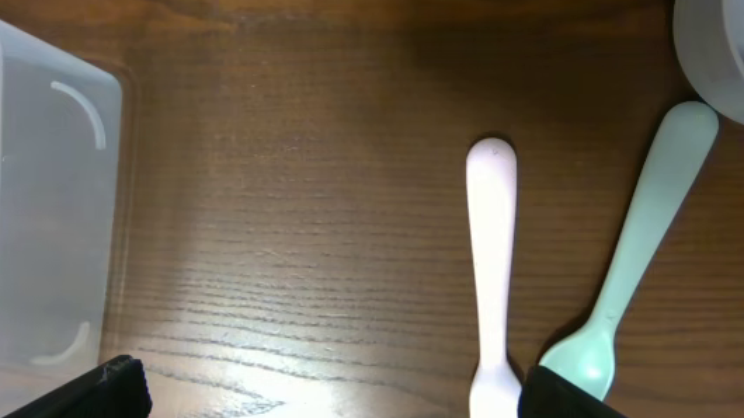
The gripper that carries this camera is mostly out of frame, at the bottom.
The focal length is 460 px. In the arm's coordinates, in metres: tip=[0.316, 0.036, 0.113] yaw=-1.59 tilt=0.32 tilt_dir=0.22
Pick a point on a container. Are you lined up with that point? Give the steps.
Container: at (11, 194)
Going straight down, the gripper lands at: (348, 272)
Gap right in the picture ~ -0.149 m
Gap up in the picture ~ 0.037 m
Picture right, in the arm's axes = (cos(yaw), sin(yaw)) = (cos(-1.59), sin(-1.59)) = (-0.019, -1.000)
Picture up, in the arm's axes = (-sin(yaw), cos(yaw)) = (1.000, -0.019)
Move = gap right * picture right + gap up * picture up = -0.149 * (-0.019, -1.000) + 0.037 * (1.000, -0.019) = (0.040, 0.148) m
Goal = tip + move = (0.316, 0.036) + (0.040, 0.148) = (0.356, 0.184) m
Length of the move = sqrt(0.040**2 + 0.148**2) = 0.153 m
Lined up (within 0.02 m)? 0.153 >= 0.02, so no
